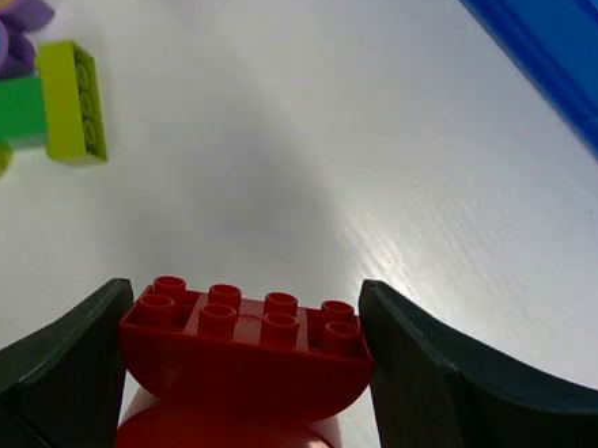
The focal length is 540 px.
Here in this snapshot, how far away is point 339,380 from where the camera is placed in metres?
0.127

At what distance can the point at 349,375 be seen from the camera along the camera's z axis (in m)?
0.126

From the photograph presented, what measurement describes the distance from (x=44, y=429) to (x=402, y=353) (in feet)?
0.220

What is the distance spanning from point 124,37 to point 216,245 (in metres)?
0.133

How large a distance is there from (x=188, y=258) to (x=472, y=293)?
0.512 feet

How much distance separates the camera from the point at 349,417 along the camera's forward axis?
294 millimetres

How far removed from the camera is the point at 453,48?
298 mm

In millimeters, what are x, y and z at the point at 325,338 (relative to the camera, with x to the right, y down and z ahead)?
(6, 28, 131)

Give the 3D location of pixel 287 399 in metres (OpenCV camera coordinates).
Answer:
(-0.003, 0.042, 0.129)

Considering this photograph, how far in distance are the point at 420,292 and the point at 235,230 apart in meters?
0.106

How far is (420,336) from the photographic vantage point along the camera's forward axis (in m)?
0.103

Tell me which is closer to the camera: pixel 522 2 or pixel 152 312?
pixel 152 312

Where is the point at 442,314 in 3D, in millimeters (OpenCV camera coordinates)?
(77, 49, 295)

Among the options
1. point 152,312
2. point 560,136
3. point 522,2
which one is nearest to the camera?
point 152,312

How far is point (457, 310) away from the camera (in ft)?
0.966

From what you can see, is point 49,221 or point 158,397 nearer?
point 158,397

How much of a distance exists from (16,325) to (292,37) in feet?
0.754

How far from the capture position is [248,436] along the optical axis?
13.2cm

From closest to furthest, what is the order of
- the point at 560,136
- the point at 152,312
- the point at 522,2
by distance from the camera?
the point at 152,312, the point at 522,2, the point at 560,136

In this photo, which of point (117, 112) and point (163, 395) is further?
point (117, 112)

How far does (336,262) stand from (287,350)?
0.573 ft

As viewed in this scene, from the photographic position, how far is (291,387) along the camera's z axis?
0.418 feet

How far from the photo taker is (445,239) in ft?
0.970
